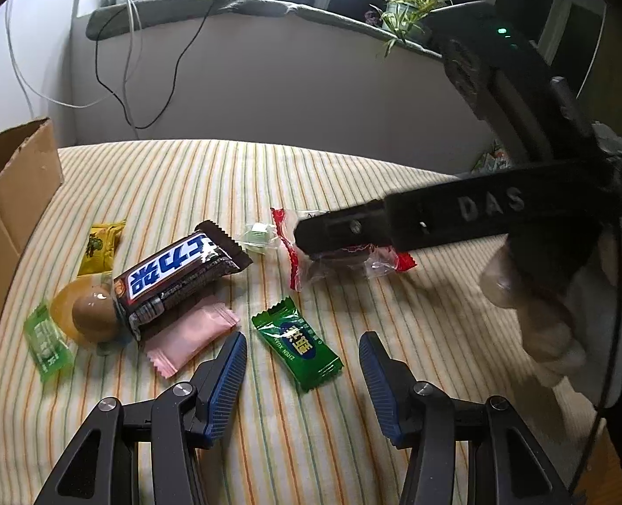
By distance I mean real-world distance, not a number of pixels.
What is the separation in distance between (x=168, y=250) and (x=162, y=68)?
0.51m

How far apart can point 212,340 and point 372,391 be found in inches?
3.03

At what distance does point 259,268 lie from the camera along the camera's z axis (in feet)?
0.51

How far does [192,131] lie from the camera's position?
517 mm

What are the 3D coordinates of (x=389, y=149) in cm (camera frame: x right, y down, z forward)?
(21.6, -28.6, 67.5)

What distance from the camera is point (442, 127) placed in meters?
0.65

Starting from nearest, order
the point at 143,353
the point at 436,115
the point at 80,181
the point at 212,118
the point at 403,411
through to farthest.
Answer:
the point at 403,411 → the point at 143,353 → the point at 80,181 → the point at 212,118 → the point at 436,115

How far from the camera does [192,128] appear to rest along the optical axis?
0.51 metres

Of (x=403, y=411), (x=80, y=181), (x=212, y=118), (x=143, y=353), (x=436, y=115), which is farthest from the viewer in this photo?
(x=436, y=115)

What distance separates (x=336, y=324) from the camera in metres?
0.14

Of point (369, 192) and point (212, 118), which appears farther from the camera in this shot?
point (212, 118)

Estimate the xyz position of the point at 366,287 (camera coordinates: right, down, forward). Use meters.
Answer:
(0.036, 0.022, 0.168)

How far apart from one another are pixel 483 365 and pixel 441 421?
0.409 feet

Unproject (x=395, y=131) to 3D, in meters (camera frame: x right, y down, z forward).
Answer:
(0.224, -0.324, 0.635)

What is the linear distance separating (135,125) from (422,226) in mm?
627

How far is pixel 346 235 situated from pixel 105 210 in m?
0.17

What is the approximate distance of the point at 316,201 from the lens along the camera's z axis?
215 mm

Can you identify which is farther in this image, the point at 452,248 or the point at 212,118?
the point at 212,118

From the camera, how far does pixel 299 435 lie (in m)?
0.10

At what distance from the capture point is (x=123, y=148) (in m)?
0.20

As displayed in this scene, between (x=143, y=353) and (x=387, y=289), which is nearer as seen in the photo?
(x=143, y=353)

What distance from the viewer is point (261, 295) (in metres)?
0.14

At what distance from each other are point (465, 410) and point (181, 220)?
18.5 centimetres
